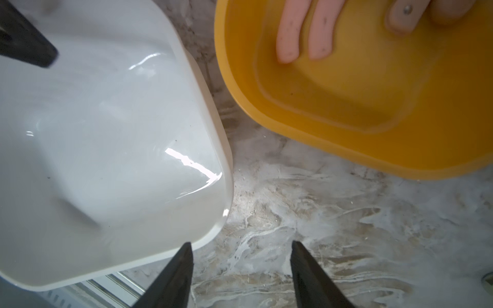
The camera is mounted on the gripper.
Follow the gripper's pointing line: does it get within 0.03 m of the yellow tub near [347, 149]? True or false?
False.
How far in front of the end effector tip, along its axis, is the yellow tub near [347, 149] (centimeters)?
2.4 cm more.
